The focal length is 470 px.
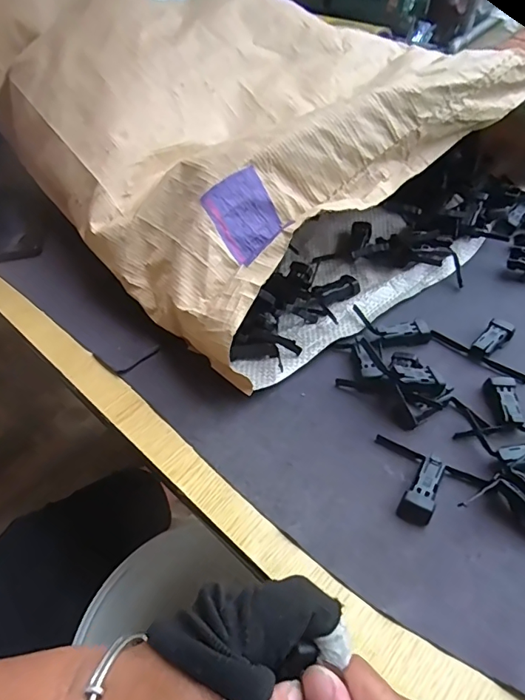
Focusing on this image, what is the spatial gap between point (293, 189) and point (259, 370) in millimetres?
152

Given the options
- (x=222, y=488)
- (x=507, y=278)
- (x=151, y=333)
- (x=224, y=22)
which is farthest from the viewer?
(x=224, y=22)

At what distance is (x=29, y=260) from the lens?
21.02 inches

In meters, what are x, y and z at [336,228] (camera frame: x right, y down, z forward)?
(0.080, -0.130, 0.520)

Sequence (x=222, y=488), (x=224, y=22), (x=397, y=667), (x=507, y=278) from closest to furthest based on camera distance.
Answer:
(x=397, y=667), (x=222, y=488), (x=507, y=278), (x=224, y=22)

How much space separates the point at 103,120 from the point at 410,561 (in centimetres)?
47.1

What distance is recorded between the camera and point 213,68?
532mm

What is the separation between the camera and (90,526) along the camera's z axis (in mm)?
554

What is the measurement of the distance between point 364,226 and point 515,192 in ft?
0.502

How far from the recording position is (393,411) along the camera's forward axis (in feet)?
1.185

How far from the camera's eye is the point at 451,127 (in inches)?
16.58

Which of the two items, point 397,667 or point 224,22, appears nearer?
point 397,667

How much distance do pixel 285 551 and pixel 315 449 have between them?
0.259 ft

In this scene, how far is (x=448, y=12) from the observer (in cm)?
134.9

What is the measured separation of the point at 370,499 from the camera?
313mm

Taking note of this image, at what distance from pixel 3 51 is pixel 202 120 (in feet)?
0.973

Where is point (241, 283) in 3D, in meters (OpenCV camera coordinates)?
(-0.016, -0.047, 0.347)

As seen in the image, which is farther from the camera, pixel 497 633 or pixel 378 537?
pixel 378 537

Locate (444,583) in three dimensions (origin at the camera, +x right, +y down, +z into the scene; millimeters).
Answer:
(108, 139, 271)

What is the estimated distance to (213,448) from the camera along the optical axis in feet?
1.138

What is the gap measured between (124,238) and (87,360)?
0.368 feet

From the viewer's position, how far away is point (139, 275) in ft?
1.395

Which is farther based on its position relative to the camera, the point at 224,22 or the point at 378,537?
the point at 224,22
